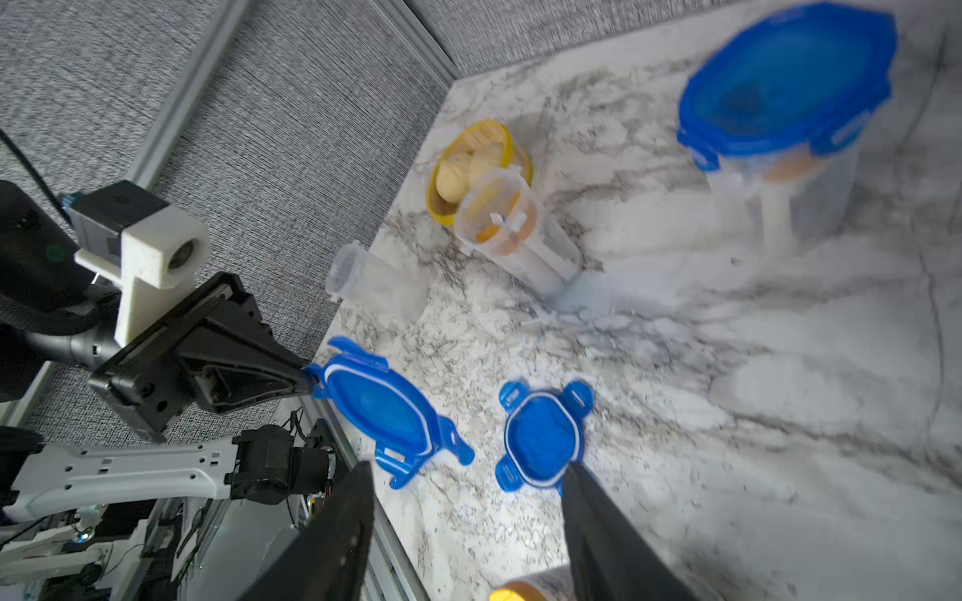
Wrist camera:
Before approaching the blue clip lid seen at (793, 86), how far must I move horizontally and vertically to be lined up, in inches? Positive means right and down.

[6.9, -3.9]

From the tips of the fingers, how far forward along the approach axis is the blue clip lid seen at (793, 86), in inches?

5.8

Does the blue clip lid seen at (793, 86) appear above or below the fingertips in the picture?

above

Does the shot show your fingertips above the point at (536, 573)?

yes

